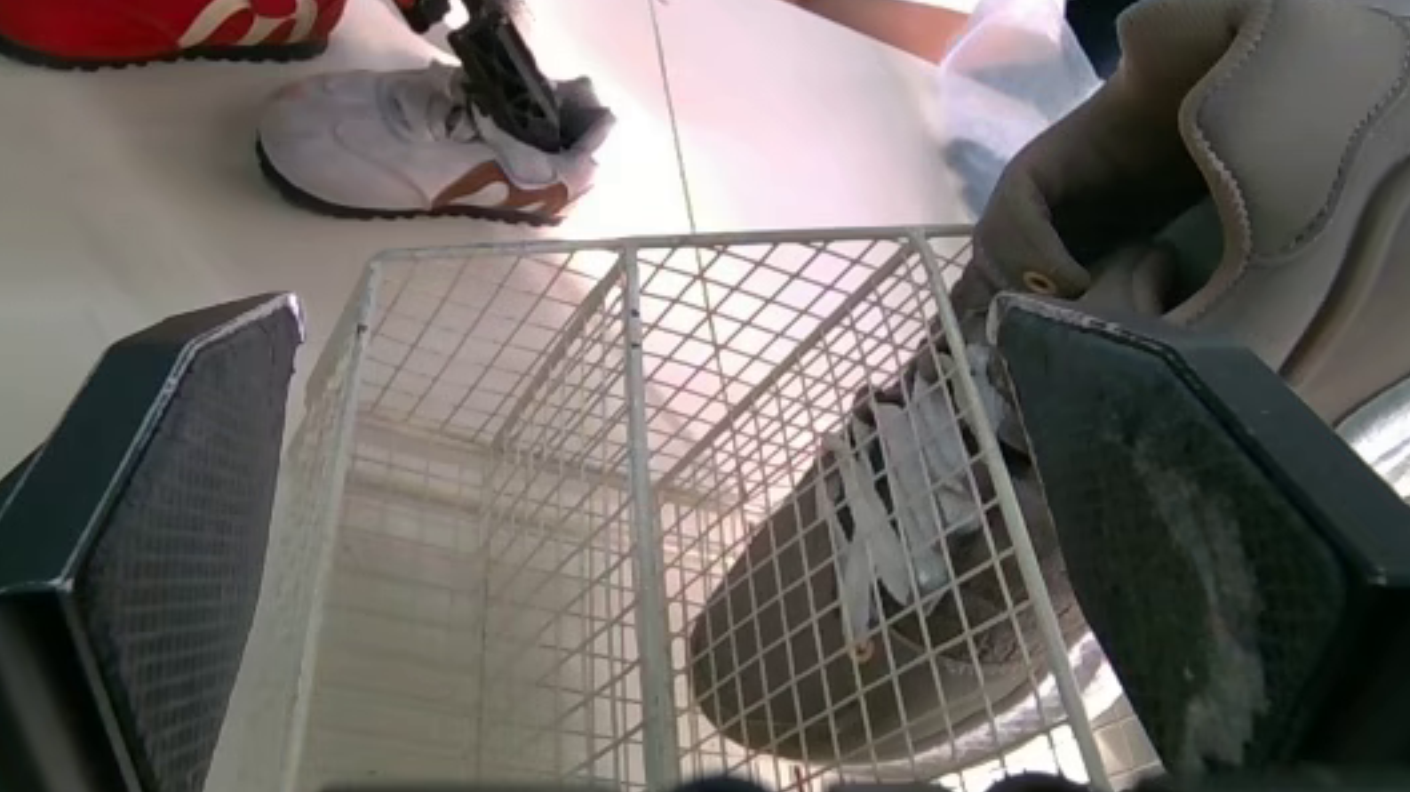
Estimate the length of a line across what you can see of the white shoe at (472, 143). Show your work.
Real size ~ 14.3 cm
Edge pixels: (259, 137), (595, 147)
Apparent size = sqrt((595 - 259)**2 + (147 - 137)**2) = 336 px
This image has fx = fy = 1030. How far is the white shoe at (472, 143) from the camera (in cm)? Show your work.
Distance from the camera = focal length * real size / apparent size = 1030 * 14.3 / 336 = 43.8 cm
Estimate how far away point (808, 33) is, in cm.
74.9
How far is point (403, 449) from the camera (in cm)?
37.8
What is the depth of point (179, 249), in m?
0.391
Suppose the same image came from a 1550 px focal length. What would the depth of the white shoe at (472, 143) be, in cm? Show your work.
Distance from the camera = focal length * real size / apparent size = 1550 * 14.3 / 336 = 66.0 cm
